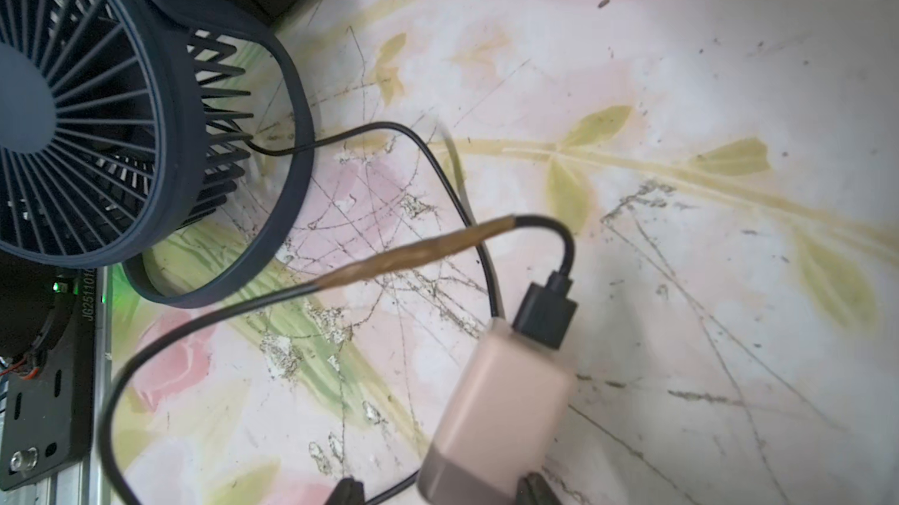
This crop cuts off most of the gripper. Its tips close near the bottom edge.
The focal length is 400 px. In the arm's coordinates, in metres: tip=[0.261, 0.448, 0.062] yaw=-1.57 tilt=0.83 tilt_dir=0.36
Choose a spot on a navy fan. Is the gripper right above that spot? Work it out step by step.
Navy fan: at (16, 84)
Where the gripper would land: (437, 499)
Gap right in the image ≈ -0.156 m
Gap up in the image ≈ 0.127 m
Image right, in the arm's axes = (cos(yaw), sin(yaw)) = (cos(-1.57), sin(-1.57)) = (0.001, -1.000)
Image up, in the arm's axes = (-sin(yaw), cos(yaw)) = (1.000, 0.001)
Move = gap right * image right + gap up * image up = -0.156 * (0.001, -1.000) + 0.127 * (1.000, 0.001) = (0.127, 0.156) m
Goal = tip + move = (0.261, 0.448) + (0.127, 0.156) = (0.388, 0.604) m
Length of the move = sqrt(0.127^2 + 0.156^2) = 0.201 m
Lined up (within 0.02 m)? 0.201 >= 0.02, so no
